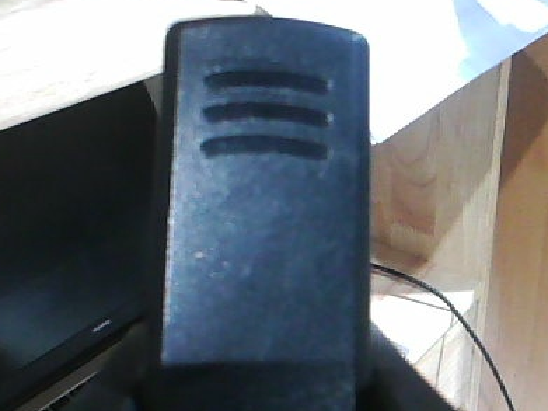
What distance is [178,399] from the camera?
0.286 ft

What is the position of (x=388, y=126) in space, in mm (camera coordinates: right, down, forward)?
(57, -39, 345)

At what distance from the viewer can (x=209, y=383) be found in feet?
0.298

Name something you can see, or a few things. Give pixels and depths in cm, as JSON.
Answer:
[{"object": "black stapler", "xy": [262, 212], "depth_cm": 9.3}, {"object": "paper", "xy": [437, 2], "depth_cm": 42.0}]

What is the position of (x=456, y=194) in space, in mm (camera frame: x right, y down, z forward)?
(177, -11, 681)

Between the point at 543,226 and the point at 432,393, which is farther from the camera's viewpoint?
the point at 543,226

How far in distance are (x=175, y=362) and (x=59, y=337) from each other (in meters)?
0.550

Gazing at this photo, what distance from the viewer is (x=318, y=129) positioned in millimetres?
96

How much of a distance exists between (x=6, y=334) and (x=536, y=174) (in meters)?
0.537

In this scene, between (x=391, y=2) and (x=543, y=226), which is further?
(x=543, y=226)

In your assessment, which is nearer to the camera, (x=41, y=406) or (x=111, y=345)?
(x=41, y=406)

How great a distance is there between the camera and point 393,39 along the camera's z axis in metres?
0.379

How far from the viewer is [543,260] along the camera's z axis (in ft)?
2.506

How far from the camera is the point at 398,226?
29.47 inches

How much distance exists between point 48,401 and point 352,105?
1.763 ft

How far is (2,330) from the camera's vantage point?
0.563m

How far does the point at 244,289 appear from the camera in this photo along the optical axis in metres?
0.091
